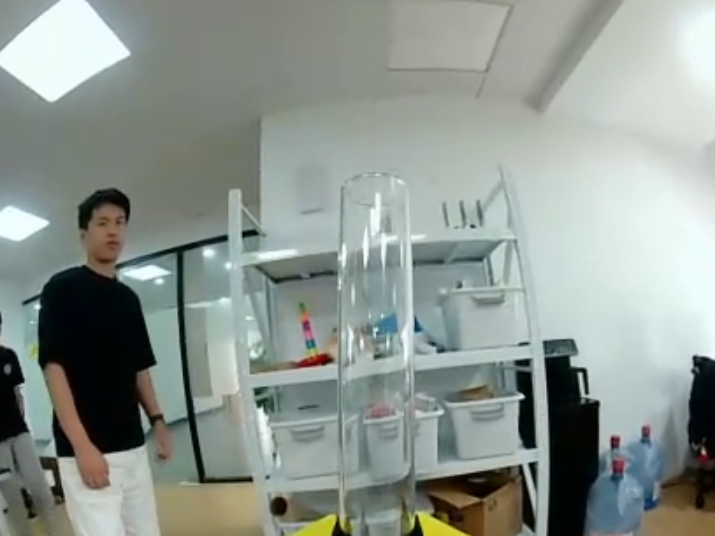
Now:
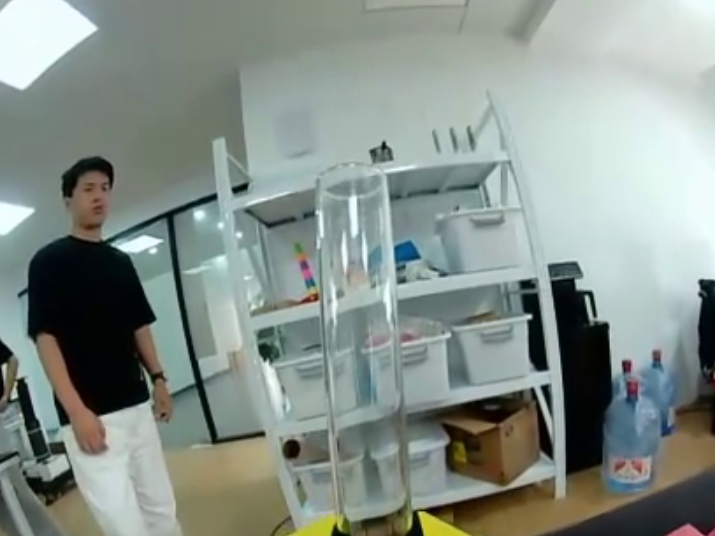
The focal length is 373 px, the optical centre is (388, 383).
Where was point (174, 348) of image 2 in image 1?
[171, 384]
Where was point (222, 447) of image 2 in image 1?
[209, 487]
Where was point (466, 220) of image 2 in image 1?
[468, 298]
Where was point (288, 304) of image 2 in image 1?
[288, 366]
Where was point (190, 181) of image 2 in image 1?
[203, 220]
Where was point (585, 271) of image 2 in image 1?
[581, 348]
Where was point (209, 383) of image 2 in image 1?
[201, 421]
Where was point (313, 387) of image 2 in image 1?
[305, 450]
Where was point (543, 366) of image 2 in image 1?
[531, 444]
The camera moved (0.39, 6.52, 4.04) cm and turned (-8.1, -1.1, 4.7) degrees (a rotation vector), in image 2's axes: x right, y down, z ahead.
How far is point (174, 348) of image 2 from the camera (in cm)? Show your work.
In image 1: (171, 384)
Lens distortion: too large to triangulate
Estimated depth ≈ 315.1 cm
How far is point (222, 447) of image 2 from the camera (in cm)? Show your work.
In image 1: (209, 487)
Lens distortion: too large to triangulate
Estimated depth ≈ 308.0 cm
